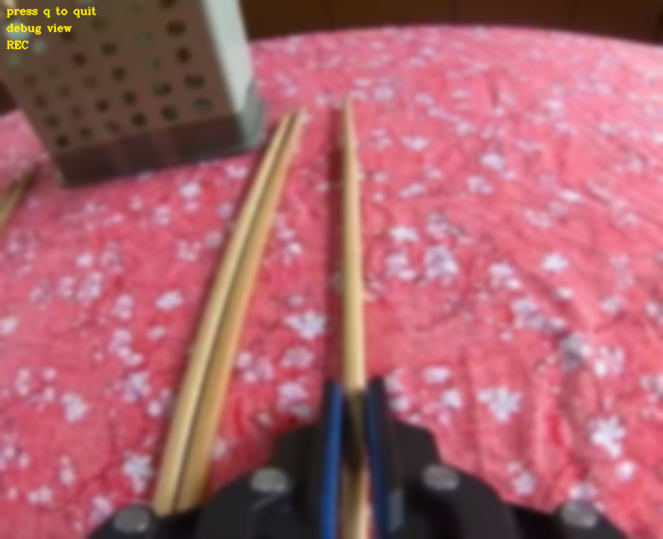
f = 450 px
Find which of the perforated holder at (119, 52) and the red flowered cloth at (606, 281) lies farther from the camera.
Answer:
perforated holder
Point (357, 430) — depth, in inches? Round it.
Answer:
4
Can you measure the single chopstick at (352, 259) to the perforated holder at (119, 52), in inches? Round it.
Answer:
6
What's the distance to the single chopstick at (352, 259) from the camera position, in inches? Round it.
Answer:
6
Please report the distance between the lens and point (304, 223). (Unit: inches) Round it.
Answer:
7
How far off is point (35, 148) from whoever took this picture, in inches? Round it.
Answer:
11
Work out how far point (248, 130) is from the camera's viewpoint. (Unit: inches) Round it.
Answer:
8
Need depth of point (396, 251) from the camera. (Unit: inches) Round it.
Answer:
6
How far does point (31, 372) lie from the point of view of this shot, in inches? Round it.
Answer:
6
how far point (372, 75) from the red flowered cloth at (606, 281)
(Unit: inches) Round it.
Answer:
7
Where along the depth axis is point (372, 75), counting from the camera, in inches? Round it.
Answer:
10
